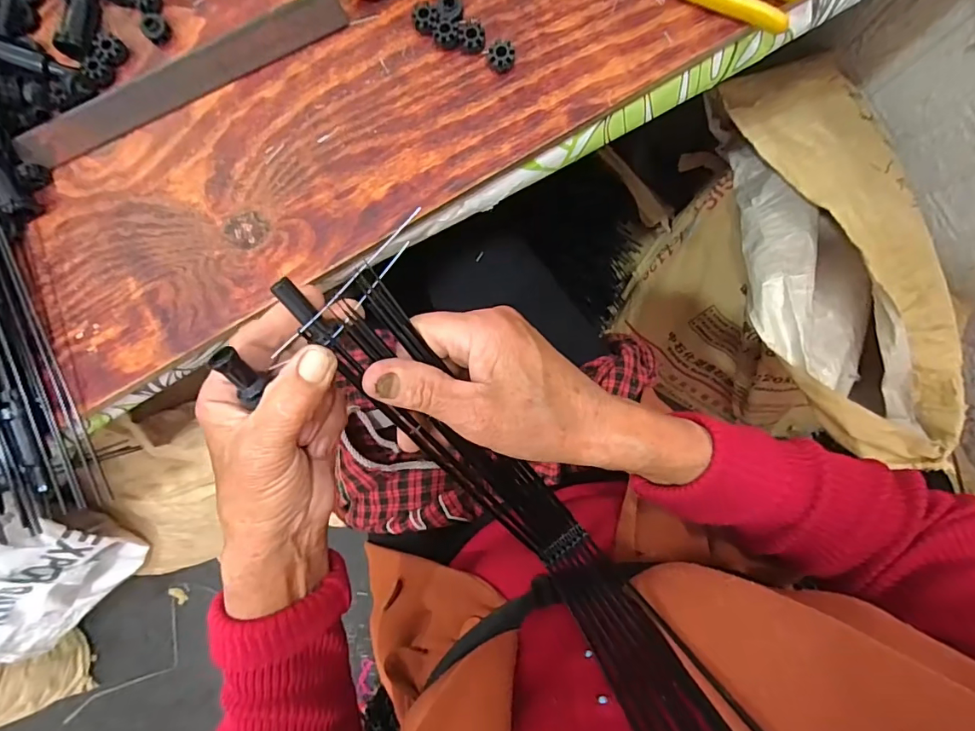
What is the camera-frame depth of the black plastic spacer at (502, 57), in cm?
34.5
